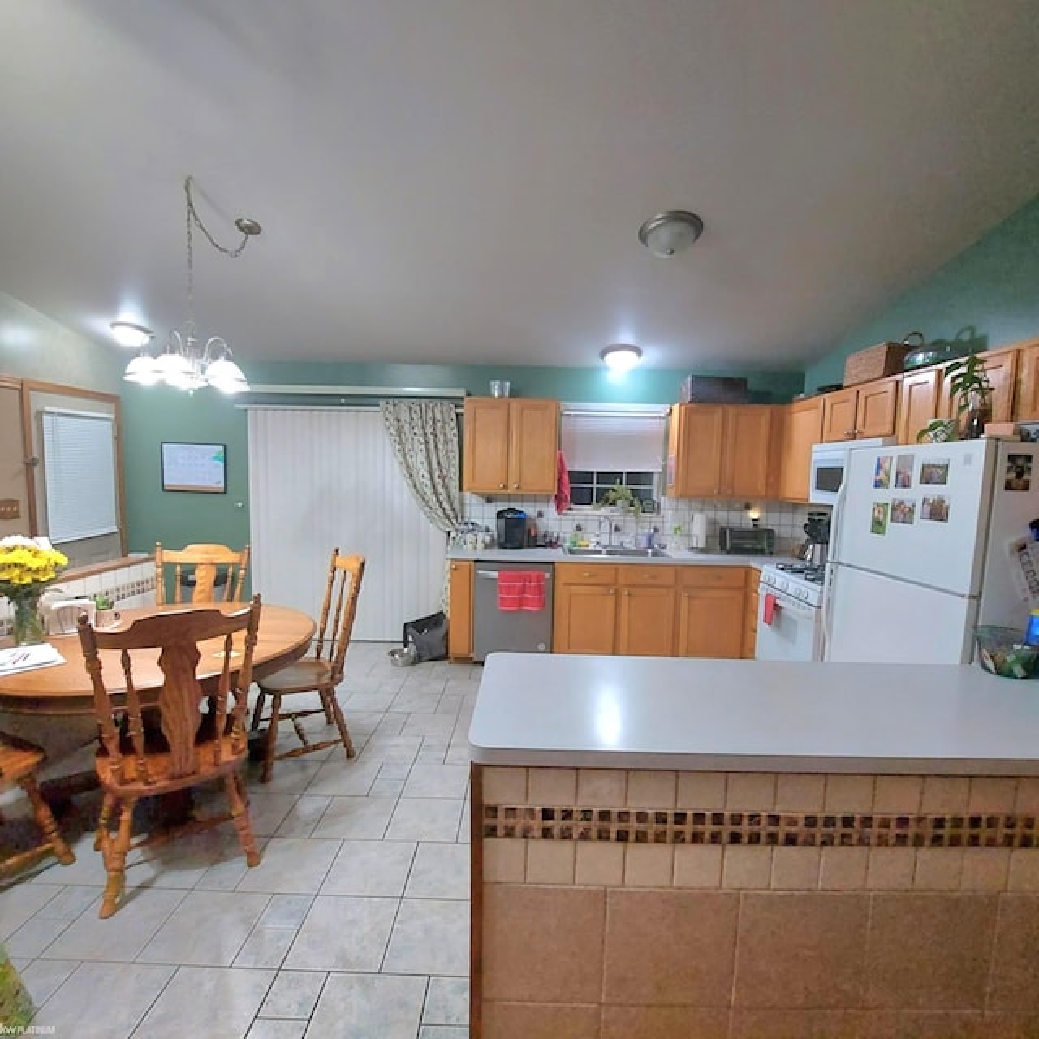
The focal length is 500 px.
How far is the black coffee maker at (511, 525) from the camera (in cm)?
398.2
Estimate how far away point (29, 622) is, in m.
2.05
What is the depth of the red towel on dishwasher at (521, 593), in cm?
369.3
